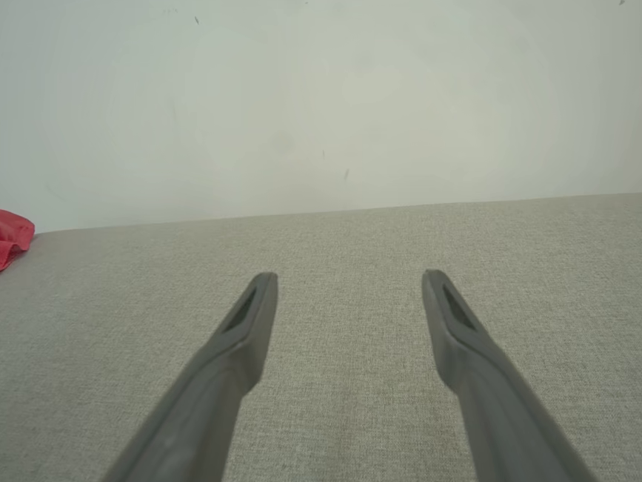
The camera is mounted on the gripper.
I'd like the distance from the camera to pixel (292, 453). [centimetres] approx. 17.7 cm
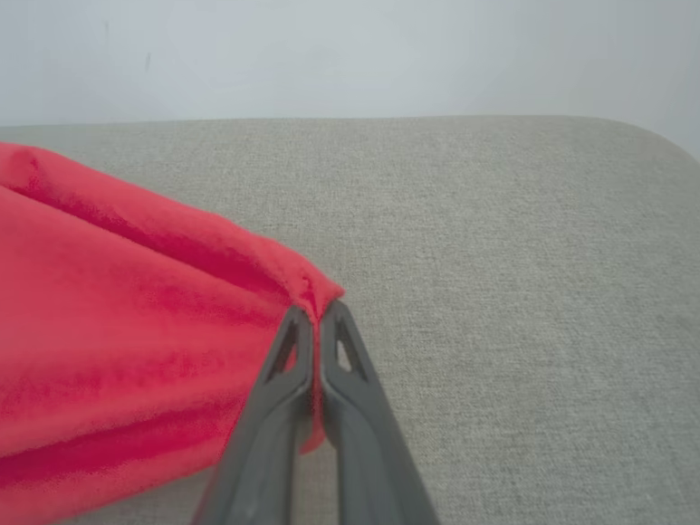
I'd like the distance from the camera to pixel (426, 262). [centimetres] approx. 22.0 cm
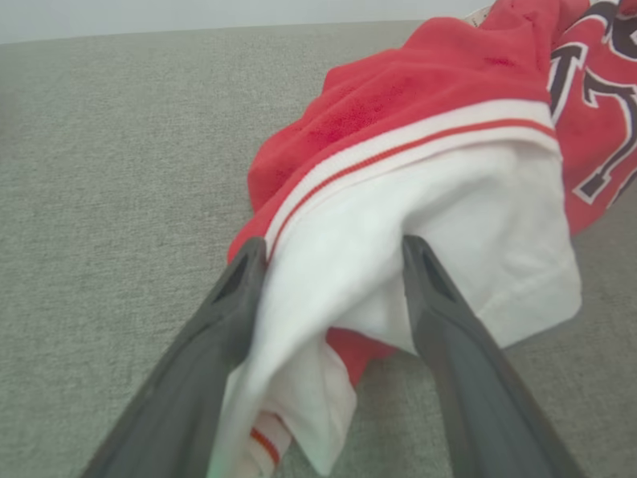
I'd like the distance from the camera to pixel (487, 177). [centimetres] approx. 10.8 cm
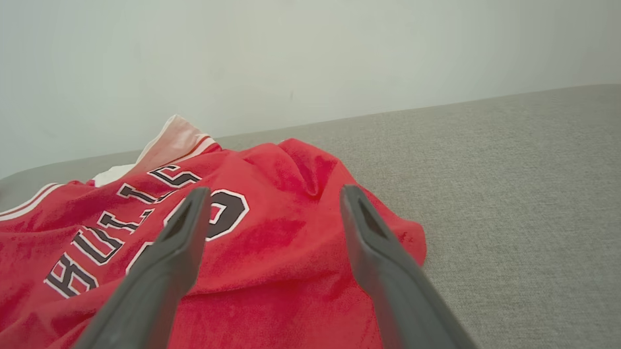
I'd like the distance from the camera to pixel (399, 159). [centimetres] approx. 30.8 cm
